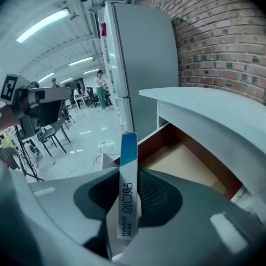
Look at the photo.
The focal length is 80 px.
3D distance between the plaster box @ x=128, y=155 and the surface at x=70, y=144 (centimeters): 168.5
depth of the plaster box @ x=128, y=155 (centimeters): 10.4
the surface at x=142, y=96 camera range (centimeters): 57.6
farther one between the surface at x=159, y=153 and the surface at x=151, y=79: surface at x=151, y=79
